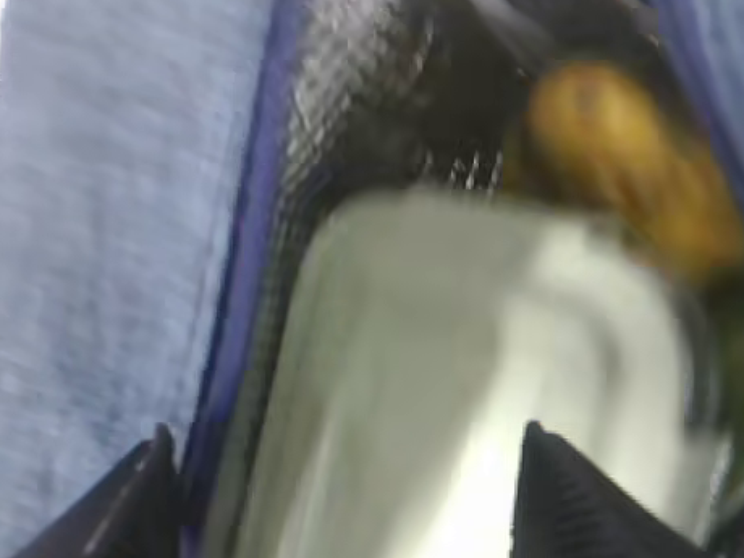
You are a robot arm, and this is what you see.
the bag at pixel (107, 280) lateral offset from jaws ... Left: 3.9 centimetres.
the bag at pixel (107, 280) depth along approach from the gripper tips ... 2.4 centimetres.
